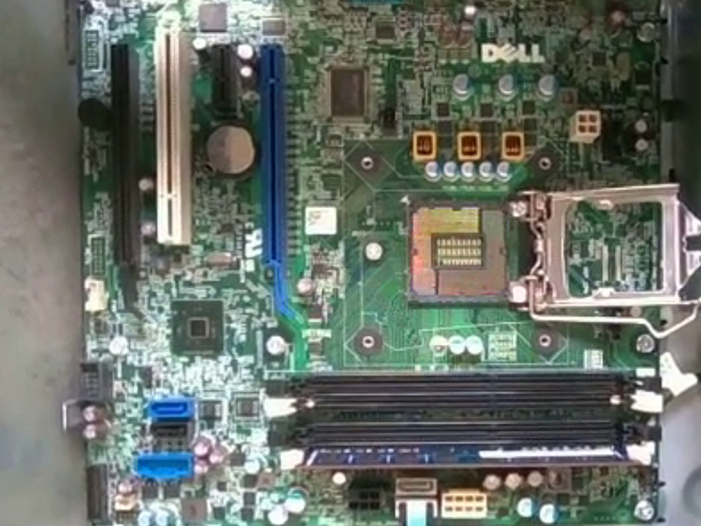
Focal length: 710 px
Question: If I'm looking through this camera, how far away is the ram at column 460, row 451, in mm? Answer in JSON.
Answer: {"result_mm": 279}

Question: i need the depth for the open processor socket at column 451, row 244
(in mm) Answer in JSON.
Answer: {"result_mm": 299}

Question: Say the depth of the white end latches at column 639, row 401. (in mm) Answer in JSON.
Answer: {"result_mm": 275}

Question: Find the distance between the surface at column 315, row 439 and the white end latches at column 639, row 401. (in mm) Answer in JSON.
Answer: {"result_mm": 135}

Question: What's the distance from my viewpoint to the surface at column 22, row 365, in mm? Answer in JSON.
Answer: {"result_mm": 270}

